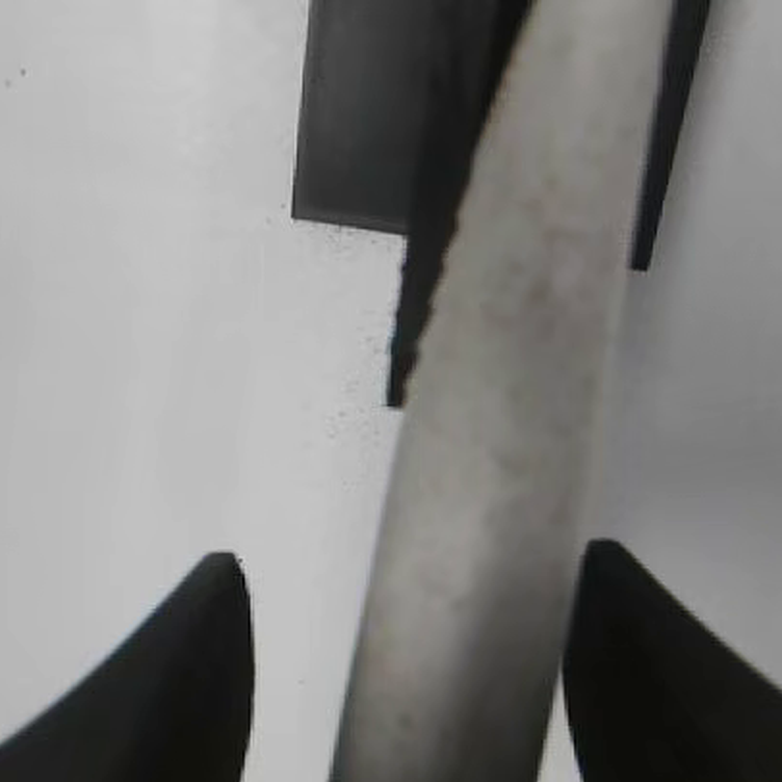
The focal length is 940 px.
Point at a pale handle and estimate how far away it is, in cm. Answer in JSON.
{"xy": [505, 426], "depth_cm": 7.0}
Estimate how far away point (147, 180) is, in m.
0.204
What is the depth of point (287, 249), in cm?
20.9
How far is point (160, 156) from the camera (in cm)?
20.2
